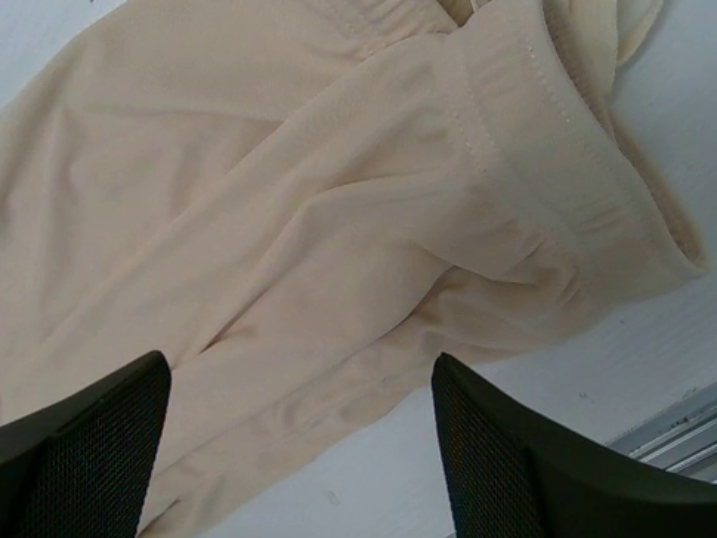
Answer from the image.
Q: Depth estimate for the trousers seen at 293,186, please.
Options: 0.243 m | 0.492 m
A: 0.243 m
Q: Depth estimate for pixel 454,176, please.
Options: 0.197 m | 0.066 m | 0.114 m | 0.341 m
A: 0.197 m
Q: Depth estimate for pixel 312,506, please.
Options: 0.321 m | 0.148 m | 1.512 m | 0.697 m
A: 0.321 m
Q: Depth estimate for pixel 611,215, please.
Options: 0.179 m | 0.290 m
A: 0.179 m
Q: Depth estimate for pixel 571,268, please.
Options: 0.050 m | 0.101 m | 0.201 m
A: 0.201 m
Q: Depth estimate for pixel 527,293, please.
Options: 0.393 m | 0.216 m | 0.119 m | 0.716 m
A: 0.216 m
